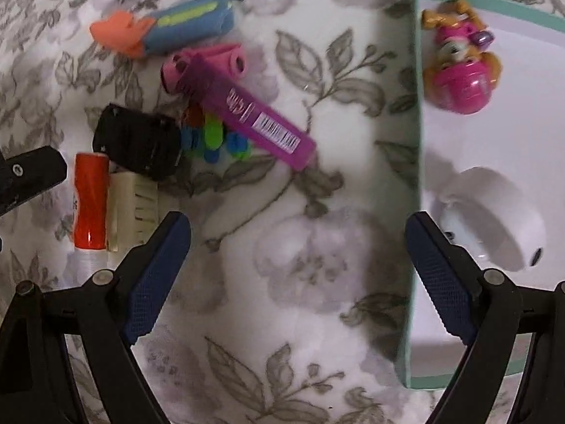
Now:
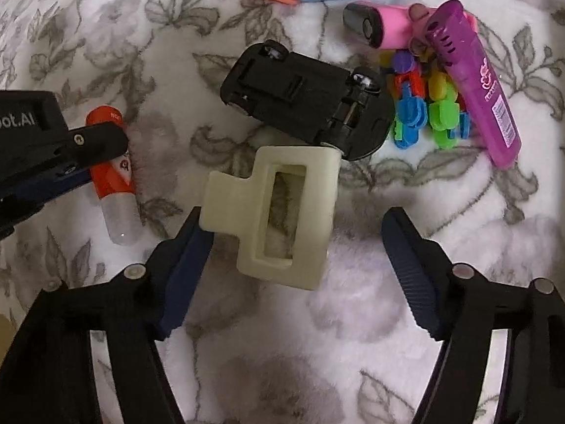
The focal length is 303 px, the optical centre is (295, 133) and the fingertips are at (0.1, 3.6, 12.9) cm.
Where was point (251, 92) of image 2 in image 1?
[105, 142]
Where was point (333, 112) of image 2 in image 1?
[145, 148]
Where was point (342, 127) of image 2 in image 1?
[150, 158]
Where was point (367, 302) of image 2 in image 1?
[197, 282]
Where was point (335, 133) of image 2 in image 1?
[146, 162]
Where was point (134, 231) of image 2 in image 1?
[58, 241]
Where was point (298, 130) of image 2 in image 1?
[130, 163]
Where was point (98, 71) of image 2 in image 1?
[29, 128]
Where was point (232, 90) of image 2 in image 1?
[96, 139]
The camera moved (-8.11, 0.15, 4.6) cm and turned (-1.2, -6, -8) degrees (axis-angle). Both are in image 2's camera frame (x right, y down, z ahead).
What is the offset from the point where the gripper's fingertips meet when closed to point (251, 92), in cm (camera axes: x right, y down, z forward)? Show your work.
Same point in image 1: (105, 142)
Lens distortion: too large to triangulate
Estimated depth ≈ 12.6 cm
Right of the camera = (x − centre x) × depth ÷ focal length = (251 − 295) × 12.6 ÷ 303 = -1.8 cm
Down from the camera = (y − centre y) × depth ÷ focal length = (92 − 133) × 12.6 ÷ 303 = -1.7 cm
Offset = (right, down, depth) − fingertips = (-1.8, -1.7, 12.6) − (0.1, 3.6, 12.9) = (-1.9, -5.3, -0.3) cm
Would closing now pinch that exact spot? no
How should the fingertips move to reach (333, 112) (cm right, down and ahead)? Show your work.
Same point in image 1: (145, 148)
Lens distortion: too large to triangulate
Estimated depth ≈ 11.3 cm
Right of the camera = (x − centre x) × depth ÷ focal length = (333 − 295) × 11.3 ÷ 303 = 1.4 cm
Down from the camera = (y − centre y) × depth ÷ focal length = (112 − 133) × 11.3 ÷ 303 = -0.8 cm
Offset = (right, down, depth) − fingertips = (1.4, -0.8, 11.3) − (0.1, 3.6, 12.9) = (1.3, -4.4, -1.6) cm
Would closing now pinch that exact spot? no
